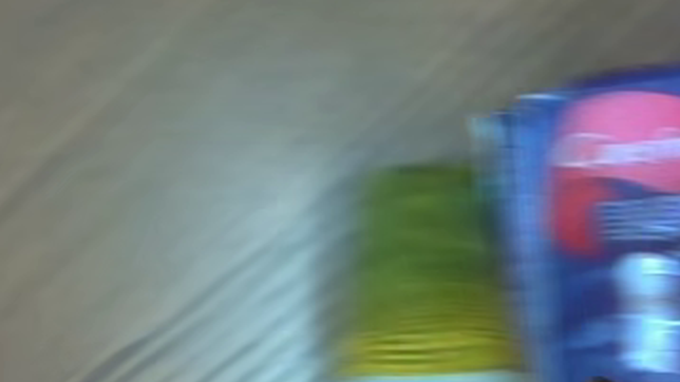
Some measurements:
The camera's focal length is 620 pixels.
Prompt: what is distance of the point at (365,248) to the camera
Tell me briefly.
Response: About 22.0 centimetres.

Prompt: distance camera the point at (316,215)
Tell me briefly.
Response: 22.7 centimetres.

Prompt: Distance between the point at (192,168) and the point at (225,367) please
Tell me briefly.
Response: Roughly 7.7 centimetres in a straight line.

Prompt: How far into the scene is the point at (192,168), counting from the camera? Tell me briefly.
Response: 23.4 centimetres from the camera.

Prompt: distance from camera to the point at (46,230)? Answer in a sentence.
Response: It's 24.1 centimetres away.

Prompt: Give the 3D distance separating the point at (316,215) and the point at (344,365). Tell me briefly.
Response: ~5.4 centimetres

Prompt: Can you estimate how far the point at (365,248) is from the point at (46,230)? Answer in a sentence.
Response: I'd say 13.0 centimetres.

